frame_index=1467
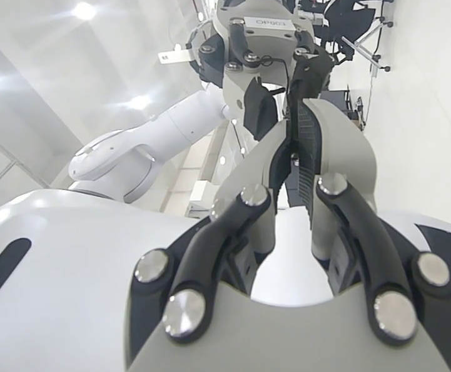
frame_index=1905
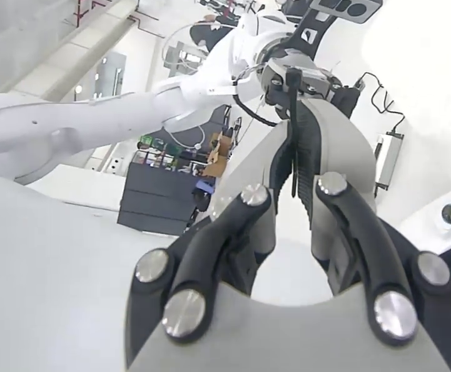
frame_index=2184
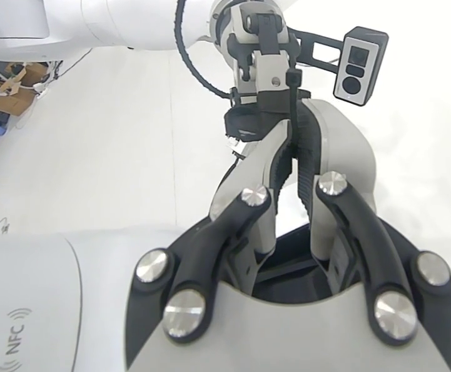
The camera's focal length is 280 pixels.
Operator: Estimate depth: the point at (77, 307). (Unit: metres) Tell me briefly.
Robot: It's roughly 0.30 meters from the lens.
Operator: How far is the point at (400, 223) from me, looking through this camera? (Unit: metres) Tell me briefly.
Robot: It's roughly 0.35 meters from the lens.
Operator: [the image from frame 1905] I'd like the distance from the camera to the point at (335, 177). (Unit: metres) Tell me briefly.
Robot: 0.08 meters, roughly.
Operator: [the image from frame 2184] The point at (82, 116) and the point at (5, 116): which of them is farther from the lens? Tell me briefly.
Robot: It's the point at (5, 116).
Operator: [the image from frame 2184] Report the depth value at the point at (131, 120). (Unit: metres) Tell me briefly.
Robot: Roughly 2.37 meters.
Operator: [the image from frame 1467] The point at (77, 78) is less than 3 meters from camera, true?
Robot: no
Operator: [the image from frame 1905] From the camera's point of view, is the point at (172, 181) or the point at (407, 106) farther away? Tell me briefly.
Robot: Looks like the point at (172, 181).
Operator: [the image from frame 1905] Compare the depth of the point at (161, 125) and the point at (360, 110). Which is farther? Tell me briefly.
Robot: That's the point at (360, 110).
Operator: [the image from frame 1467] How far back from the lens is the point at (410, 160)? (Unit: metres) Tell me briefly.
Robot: Depth: 2.12 meters.
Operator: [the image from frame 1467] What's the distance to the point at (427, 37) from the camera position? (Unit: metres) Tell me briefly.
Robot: Its depth is about 1.52 meters.
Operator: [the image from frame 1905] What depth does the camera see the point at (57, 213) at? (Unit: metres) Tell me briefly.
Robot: 0.40 meters.
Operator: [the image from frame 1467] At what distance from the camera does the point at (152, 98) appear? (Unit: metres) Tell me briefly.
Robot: It's about 6.52 meters away.
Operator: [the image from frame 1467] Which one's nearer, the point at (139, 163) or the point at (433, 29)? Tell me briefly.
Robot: That would be the point at (139, 163).
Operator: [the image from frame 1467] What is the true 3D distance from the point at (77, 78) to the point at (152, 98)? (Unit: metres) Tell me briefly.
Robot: About 1.59 meters.
